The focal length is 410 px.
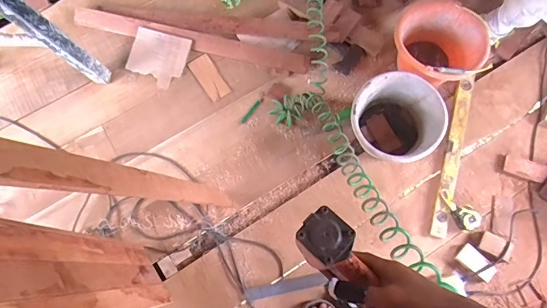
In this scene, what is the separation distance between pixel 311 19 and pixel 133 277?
97.6 centimetres

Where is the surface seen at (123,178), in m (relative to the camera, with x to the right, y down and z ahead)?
(-0.265, 0.044, 0.719)

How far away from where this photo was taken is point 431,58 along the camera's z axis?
4.564 ft

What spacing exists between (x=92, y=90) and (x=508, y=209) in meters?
1.45

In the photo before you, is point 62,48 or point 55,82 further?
point 55,82

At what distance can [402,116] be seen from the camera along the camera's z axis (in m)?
1.34

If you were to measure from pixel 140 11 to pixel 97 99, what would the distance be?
0.34m

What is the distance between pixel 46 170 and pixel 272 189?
896 mm

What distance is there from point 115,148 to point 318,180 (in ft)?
2.31

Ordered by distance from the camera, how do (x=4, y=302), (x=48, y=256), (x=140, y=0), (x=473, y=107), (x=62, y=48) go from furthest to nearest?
(x=140, y=0) > (x=473, y=107) > (x=62, y=48) > (x=48, y=256) > (x=4, y=302)

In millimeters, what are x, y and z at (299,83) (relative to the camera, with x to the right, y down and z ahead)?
(87, -238, 1372)

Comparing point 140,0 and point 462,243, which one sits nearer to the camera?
point 462,243

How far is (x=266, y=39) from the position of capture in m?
1.42

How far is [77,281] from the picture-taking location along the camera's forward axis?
30.75 inches

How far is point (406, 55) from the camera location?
49.76 inches

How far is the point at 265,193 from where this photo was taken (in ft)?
4.47

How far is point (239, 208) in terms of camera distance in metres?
1.35

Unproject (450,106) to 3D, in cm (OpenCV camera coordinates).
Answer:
(59.9, -16.2, 137.3)

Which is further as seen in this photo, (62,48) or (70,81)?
(70,81)

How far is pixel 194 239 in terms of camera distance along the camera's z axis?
132.8cm

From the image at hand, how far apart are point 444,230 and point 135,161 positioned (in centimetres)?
104.3

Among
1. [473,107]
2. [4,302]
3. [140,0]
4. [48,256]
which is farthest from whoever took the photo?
[140,0]

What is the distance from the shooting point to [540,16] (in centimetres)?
104.1
